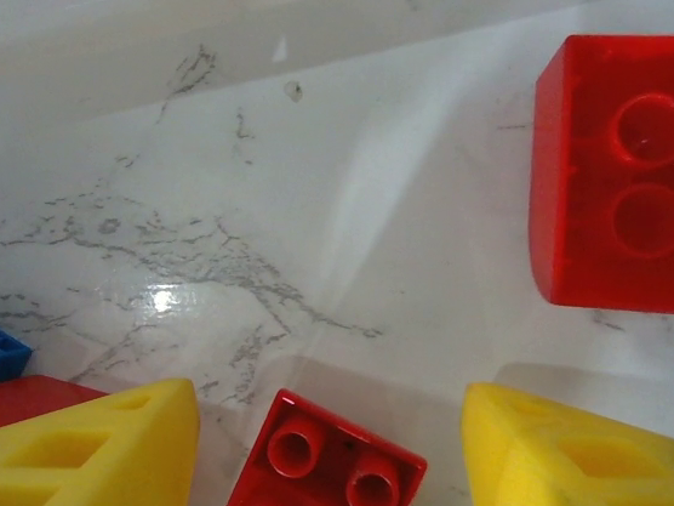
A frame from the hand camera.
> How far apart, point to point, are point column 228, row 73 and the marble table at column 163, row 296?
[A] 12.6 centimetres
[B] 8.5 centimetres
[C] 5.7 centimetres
C
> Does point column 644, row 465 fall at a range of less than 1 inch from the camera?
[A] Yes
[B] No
B
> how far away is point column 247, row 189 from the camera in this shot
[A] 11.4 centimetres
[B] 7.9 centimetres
A
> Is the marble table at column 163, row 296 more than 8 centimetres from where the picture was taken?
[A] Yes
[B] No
A
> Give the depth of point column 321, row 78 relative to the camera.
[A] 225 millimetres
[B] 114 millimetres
B
